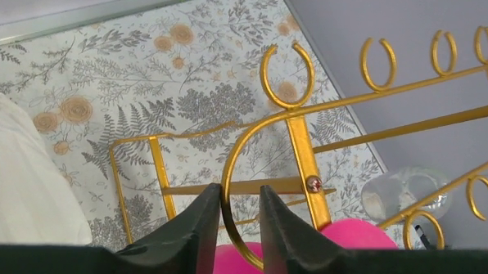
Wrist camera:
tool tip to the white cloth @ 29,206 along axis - 0.10m
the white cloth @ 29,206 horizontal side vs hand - left
